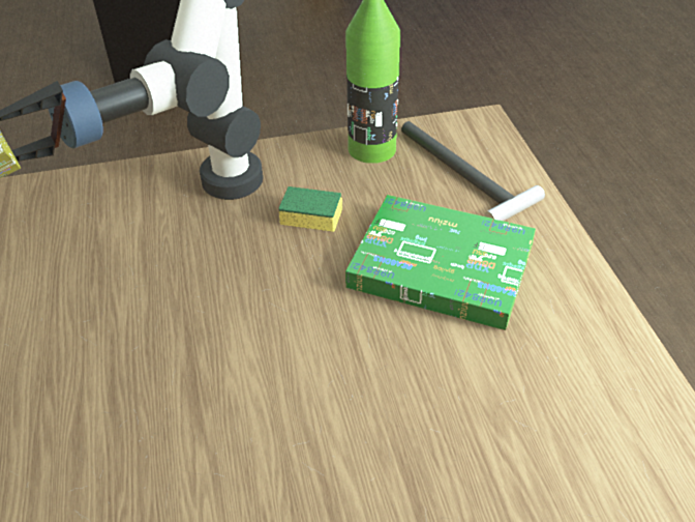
the sponge near column 310, row 208 depth from viewpoint (meters) = 1.2
farther-by the hammer near column 476, row 176 vs the spot at pixel column 140, row 73 (meters) = 0.3
the spot at pixel column 490, row 308 depth from viewpoint (meters) = 1.1
range to the spot at pixel column 269, row 131 (meters) = 2.7
camera depth of the spot at pixel column 446, row 215 (meters) = 1.2
depth at the spot at pixel column 411, row 243 (meters) = 1.2
